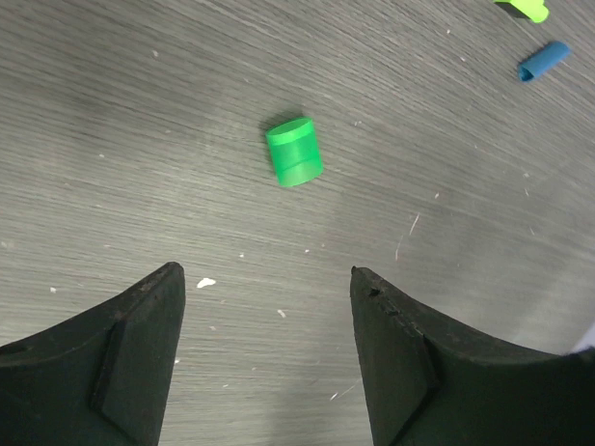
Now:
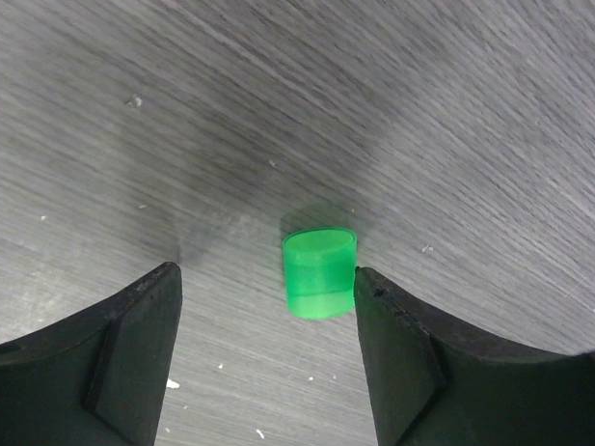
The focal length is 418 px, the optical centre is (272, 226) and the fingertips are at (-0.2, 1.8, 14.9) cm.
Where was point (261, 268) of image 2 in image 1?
[254, 162]
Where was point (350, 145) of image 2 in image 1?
[291, 57]
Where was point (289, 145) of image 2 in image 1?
[254, 65]
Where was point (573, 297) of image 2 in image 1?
[459, 139]
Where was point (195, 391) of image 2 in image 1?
[227, 283]
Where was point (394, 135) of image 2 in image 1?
[316, 44]
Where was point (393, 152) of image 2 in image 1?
[319, 56]
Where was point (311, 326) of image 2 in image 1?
[297, 204]
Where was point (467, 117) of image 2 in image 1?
[356, 23]
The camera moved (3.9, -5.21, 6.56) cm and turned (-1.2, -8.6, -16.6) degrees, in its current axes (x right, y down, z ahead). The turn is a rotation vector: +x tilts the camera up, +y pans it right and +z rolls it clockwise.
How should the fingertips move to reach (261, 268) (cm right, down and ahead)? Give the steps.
Match in image 1: (254, 162)
Lens distortion: small
Without the rotation = (254, 162) rotated by (1.2, 8.6, 16.6) degrees = (337, 159)
Parallax in y = 159 − 268 = -109 px
Pixels from centre = 159 − 226 = -67 px
Depth = (focal length × move down − pixels from centre × move ahead) / parallax = (418 × (-5.21) − (-67) × 6.56) / (-109) = (-2177.78 − (-439.52)) / (-109) = -1738.26 / (-109) = 15.9 cm
Right of the camera = (x − centre x) × depth / focal length = (261 − 272) × 15.9 / 418 = -0.4 cm
Down from the camera = (y − centre y) × depth / focal length = (268 − 226) × 15.9 / 418 = 1.6 cm
Offset = (right, down, depth) − fingertips = (-0.4, 1.6, 15.9) − (-0.2, 1.8, 14.9) = (-0.2, -0.2, 1.0) cm
Between the fingers? maybe
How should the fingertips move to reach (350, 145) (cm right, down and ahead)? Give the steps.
Match in image 1: (291, 57)
Lens distortion: small
Without the rotation = (291, 57) rotated by (1.2, 8.6, 16.6) degrees = (405, 64)
Parallax in y = 64 − 145 = -81 px
Pixels from centre = 64 − 226 = -162 px
Depth = (focal length × move down − pixels from centre × move ahead) / parallax = (418 × (-5.21) − (-162) × 6.56) / (-81) = (-2177.78 − (-1062.72)) / (-81) = -1115.06 / (-81) = 13.8 cm
Right of the camera = (x − centre x) × depth / focal length = (350 − 272) × 13.8 / 418 = 2.6 cm
Down from the camera = (y − centre y) × depth / focal length = (145 − 226) × 13.8 / 418 = -2.7 cm
Offset = (right, down, depth) − fingertips = (2.6, -2.7, 13.8) − (-0.2, 1.8, 14.9) = (2.8, -4.5, -1.1) cm
Between the fingers? no
